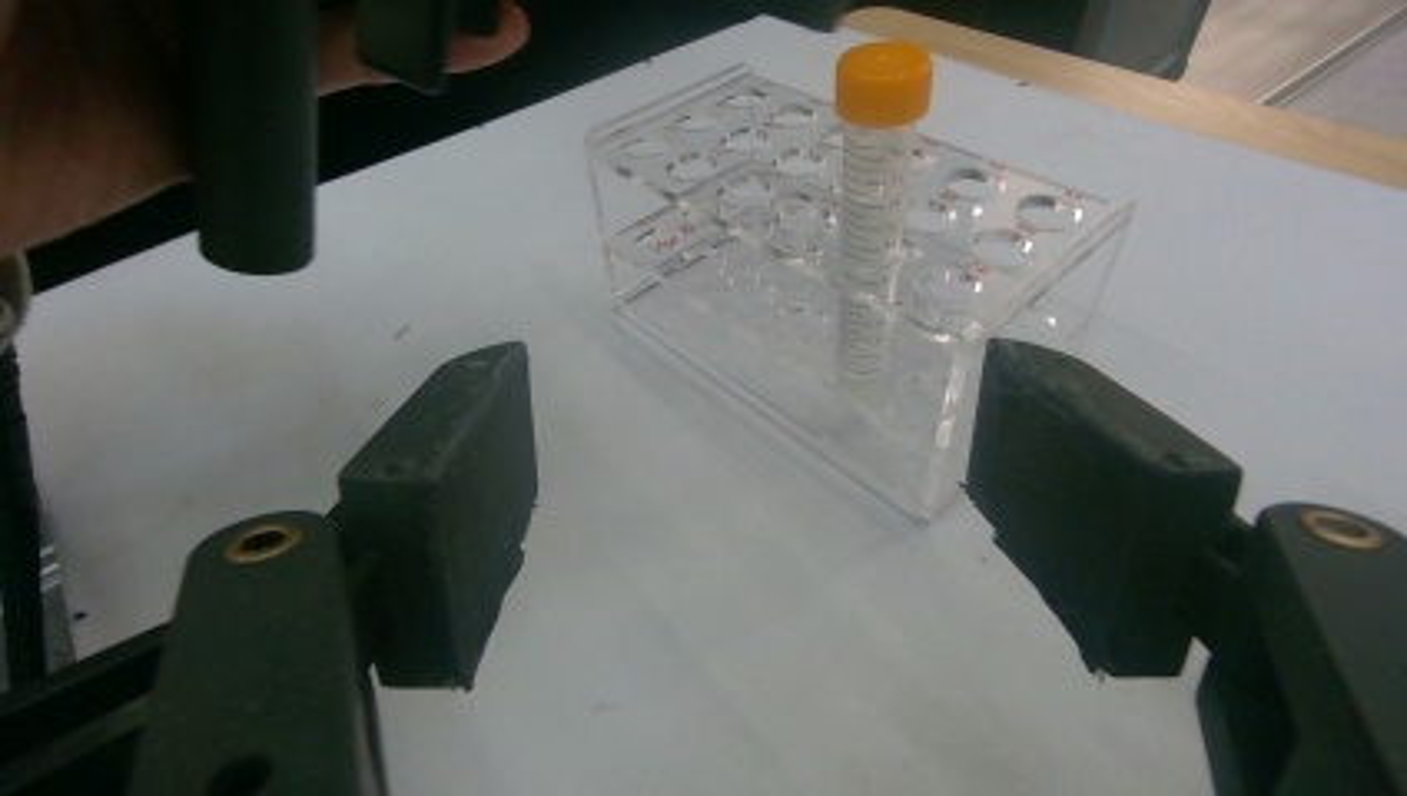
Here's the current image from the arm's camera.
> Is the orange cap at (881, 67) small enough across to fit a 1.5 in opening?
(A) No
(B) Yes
(B)
